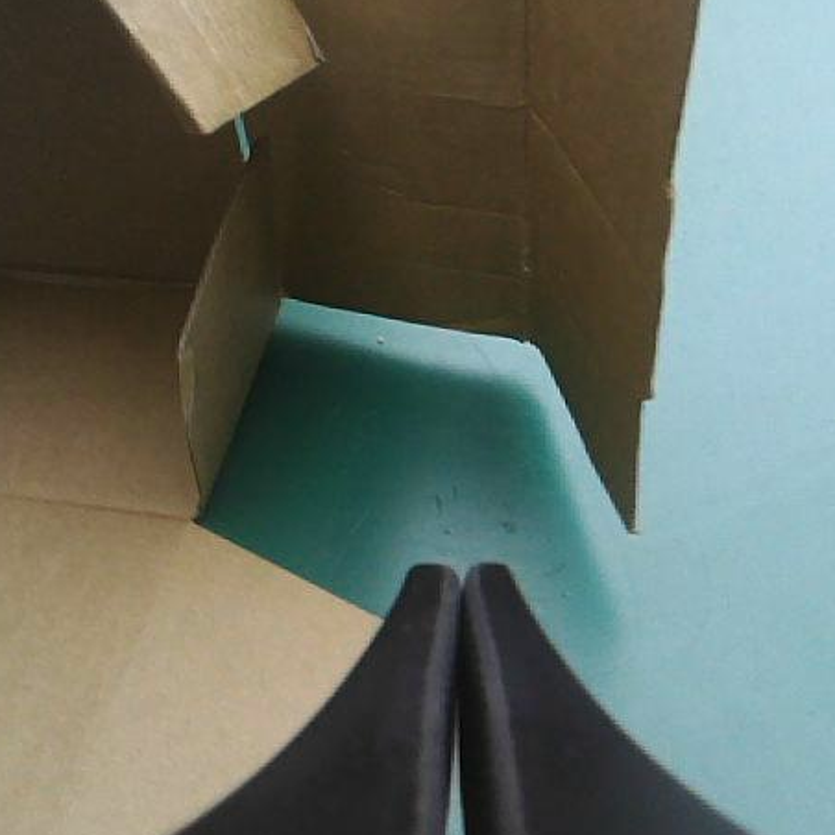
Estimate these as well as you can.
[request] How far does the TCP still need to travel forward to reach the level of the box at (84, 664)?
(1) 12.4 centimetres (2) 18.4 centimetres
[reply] (1)
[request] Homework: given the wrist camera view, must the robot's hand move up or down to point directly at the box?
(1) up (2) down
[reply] (2)
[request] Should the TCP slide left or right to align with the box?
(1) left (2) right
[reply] (1)
